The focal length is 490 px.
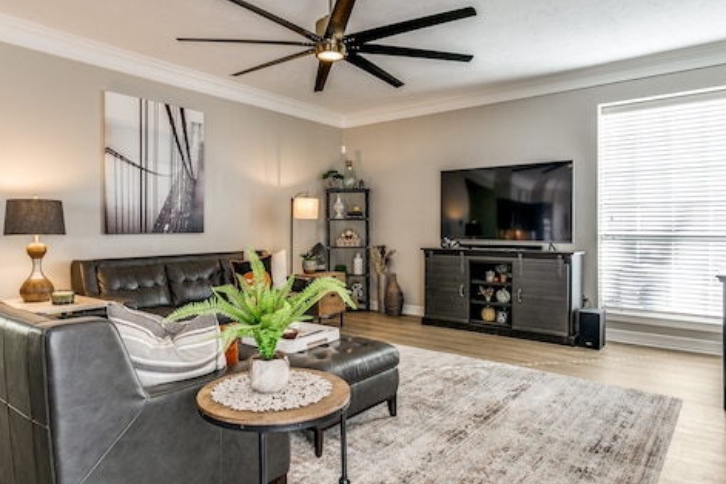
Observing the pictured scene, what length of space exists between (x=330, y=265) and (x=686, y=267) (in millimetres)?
4235

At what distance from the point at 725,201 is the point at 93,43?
234 inches

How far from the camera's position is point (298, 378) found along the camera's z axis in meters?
1.82

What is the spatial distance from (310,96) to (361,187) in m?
1.54

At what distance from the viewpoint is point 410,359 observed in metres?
4.47

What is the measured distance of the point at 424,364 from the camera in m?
4.33

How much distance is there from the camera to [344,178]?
696 cm

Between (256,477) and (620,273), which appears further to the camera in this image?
(620,273)

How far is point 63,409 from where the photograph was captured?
1.47m

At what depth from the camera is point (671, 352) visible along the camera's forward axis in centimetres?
494

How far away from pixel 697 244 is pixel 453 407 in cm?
322

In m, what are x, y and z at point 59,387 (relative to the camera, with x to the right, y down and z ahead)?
(-0.91, 0.43, 1.46)

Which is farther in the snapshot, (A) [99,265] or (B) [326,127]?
(B) [326,127]

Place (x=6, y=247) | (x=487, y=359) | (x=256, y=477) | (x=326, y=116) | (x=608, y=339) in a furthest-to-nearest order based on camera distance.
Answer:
(x=326, y=116), (x=608, y=339), (x=487, y=359), (x=6, y=247), (x=256, y=477)

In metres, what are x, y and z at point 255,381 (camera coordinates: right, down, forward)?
(-0.36, 0.46, 1.65)

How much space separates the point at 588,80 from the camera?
5.28 meters

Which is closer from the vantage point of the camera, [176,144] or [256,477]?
[256,477]

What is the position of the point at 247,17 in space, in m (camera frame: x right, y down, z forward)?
(-0.91, -1.76, 3.73)

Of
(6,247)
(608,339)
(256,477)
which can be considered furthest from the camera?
(608,339)

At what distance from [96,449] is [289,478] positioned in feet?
3.65

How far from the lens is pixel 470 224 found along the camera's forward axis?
20.0 feet

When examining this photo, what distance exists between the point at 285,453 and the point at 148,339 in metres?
0.79

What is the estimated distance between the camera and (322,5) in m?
3.53
